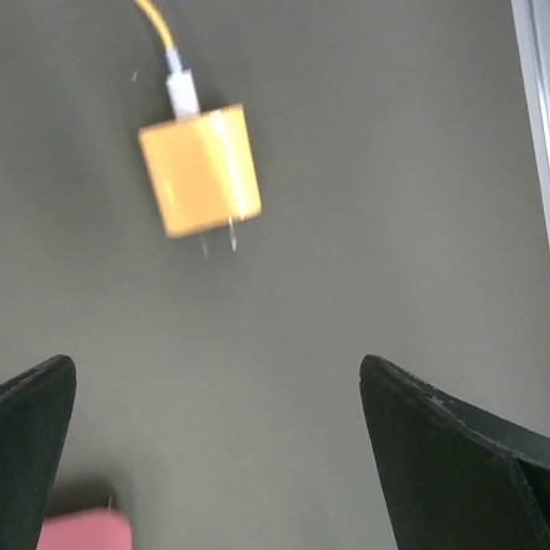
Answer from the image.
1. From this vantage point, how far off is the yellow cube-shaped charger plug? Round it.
7 in
